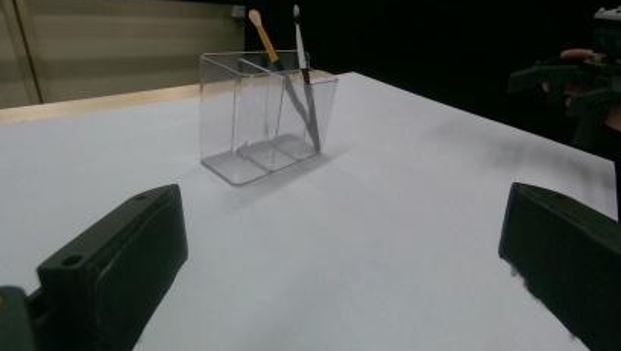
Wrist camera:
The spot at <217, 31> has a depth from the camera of 174.2 centimeters.
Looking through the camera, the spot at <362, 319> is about 19.9 centimeters away.
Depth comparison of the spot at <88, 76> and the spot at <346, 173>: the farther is the spot at <88, 76>.
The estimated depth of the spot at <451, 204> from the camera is 33.3 centimeters.
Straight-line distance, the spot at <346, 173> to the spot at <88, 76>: 143.6 centimeters.
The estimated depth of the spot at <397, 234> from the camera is 27.5 centimeters.
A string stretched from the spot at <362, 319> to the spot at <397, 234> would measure 9.5 centimeters.
